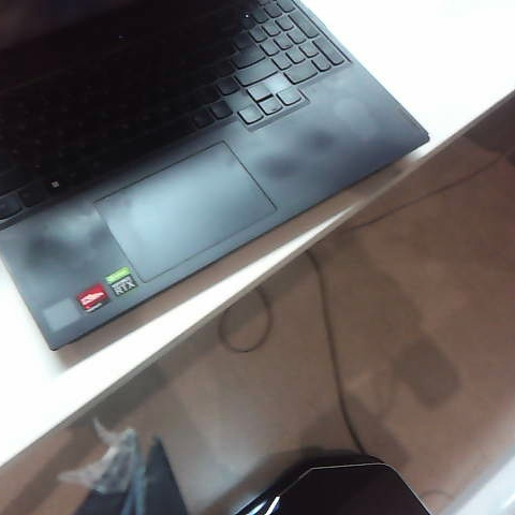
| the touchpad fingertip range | 287 mm |
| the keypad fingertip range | 430 mm |
